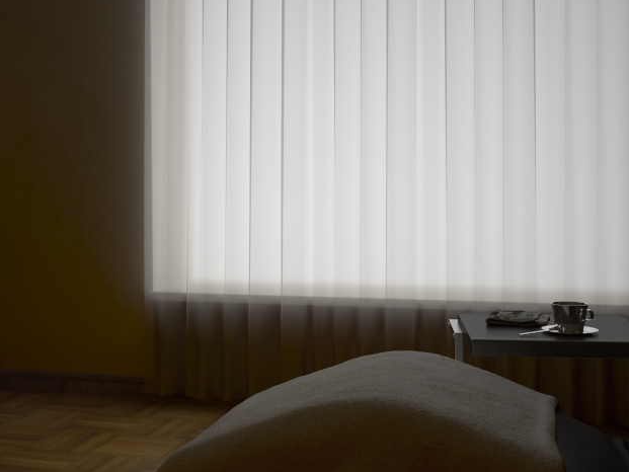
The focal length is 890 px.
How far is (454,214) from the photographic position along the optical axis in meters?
3.49

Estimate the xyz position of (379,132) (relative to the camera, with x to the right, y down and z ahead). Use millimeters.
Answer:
(257, -415, 3580)

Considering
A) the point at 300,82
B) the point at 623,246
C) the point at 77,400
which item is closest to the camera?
the point at 623,246

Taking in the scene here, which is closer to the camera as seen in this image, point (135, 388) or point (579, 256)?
point (579, 256)

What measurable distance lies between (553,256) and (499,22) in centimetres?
91

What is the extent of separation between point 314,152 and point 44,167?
1.30 metres

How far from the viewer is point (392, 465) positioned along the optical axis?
172 cm

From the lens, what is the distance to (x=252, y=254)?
3.68m

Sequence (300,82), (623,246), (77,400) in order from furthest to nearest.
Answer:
(77,400)
(300,82)
(623,246)

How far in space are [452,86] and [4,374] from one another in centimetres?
241

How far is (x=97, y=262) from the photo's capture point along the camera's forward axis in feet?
13.1

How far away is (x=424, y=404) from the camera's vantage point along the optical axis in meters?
1.77

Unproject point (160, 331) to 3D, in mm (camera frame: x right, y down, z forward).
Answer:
(-658, 408, 3803)

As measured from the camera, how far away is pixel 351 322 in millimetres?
3640

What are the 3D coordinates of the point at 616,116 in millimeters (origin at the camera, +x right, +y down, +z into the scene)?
(1113, -442, 3369)

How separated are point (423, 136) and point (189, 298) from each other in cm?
119

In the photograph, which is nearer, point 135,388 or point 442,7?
point 442,7

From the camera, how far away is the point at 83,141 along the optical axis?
3.96m

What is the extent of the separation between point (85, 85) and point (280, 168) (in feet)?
3.30

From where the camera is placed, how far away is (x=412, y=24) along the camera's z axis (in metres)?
3.50

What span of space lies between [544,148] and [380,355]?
4.99 ft

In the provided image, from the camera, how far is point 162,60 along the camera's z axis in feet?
12.4

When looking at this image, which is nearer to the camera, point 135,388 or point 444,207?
point 444,207
